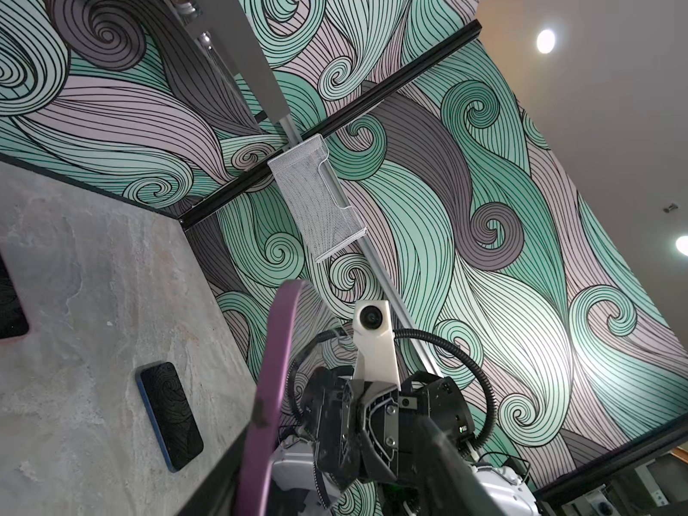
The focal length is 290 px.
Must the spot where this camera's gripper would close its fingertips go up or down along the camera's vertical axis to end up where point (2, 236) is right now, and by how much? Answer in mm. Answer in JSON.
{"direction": "up", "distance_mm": 79}

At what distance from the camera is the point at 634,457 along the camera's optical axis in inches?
26.33

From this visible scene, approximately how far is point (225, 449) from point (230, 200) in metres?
0.59

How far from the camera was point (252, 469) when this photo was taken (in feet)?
0.22

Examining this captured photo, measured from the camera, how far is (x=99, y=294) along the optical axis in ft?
1.43

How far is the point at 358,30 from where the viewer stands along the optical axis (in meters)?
0.61

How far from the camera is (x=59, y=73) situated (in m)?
0.40

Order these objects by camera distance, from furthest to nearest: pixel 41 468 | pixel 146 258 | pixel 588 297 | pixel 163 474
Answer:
pixel 588 297 → pixel 146 258 → pixel 163 474 → pixel 41 468

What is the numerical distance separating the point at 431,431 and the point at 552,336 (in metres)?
0.81

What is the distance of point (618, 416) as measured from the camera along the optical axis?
684 millimetres

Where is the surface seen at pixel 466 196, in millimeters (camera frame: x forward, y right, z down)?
(769, 320, -149)

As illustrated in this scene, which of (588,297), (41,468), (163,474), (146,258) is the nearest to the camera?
(41,468)

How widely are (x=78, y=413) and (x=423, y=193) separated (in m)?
0.77

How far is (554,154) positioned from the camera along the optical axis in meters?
0.75

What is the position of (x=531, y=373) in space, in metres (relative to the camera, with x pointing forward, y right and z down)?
(0.715, 0.460, 0.267)

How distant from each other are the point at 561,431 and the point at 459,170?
2.123 ft

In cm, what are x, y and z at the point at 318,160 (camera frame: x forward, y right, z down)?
(74.8, -6.7, -23.2)

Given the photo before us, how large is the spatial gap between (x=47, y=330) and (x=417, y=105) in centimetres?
86.3

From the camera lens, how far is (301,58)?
0.59 meters

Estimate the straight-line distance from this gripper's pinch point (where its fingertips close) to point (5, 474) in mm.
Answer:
369

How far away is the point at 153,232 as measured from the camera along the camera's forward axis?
0.64 meters

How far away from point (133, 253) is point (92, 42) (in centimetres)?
31.7

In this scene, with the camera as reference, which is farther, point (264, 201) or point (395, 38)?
point (264, 201)

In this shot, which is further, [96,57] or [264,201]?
[264,201]

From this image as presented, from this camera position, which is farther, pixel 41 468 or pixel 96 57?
pixel 96 57

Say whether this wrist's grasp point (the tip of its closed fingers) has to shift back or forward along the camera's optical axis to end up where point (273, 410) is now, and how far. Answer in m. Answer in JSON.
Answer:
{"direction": "back", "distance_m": 0.021}

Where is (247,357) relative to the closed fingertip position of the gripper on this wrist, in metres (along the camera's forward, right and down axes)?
(0.715, -0.273, 0.210)
